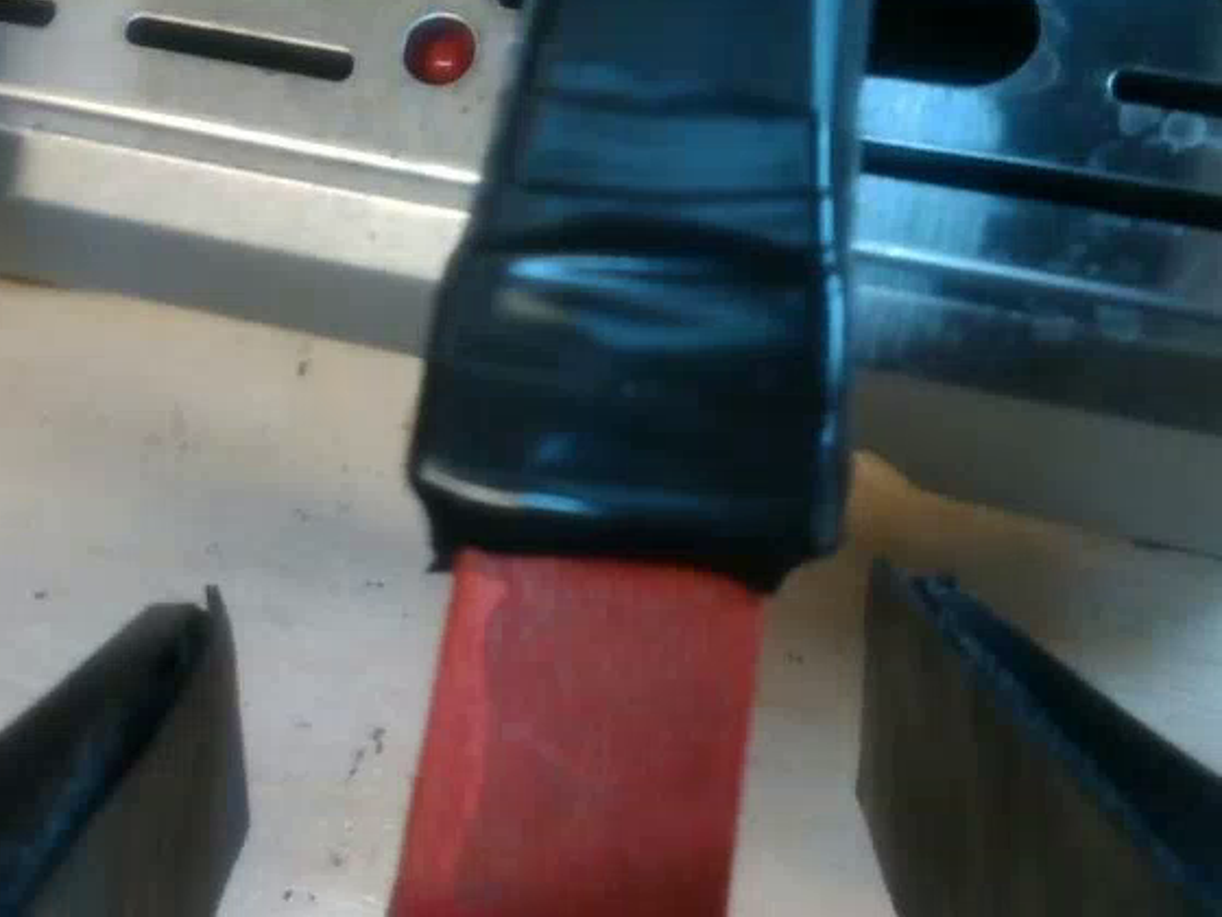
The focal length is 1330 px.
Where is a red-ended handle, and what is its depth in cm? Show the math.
Pixel: (590, 743)
Edge pixels: (426, 729), (743, 767)
Apparent span = √((743 − 426)² + (767 − 729)²) = 319 px
True span ≈ 2.0 cm
Depth = focal length × true span ÷ apparent span = 1330 × 2.0 ÷ 319 = 8.3 cm
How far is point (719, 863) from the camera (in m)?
0.080
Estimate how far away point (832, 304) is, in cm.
8.3
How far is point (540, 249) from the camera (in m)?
0.084
